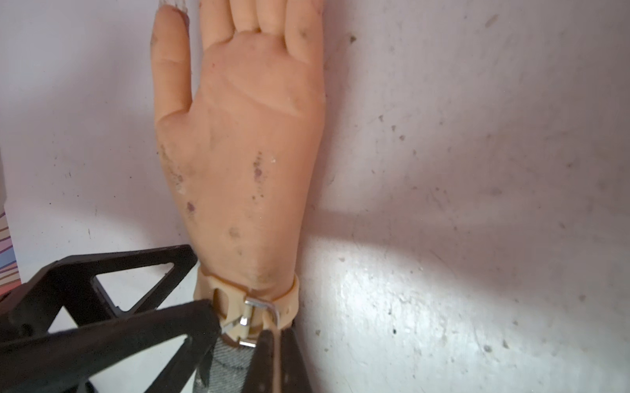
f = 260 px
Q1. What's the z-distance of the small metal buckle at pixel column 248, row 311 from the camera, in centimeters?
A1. 11.9

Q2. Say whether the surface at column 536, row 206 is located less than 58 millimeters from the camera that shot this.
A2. no

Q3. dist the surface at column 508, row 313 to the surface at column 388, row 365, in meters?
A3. 0.057

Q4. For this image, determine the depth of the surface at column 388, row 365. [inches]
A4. 5.3

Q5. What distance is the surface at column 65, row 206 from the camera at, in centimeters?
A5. 26.7

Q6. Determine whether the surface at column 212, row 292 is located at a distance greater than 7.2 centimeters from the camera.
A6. yes

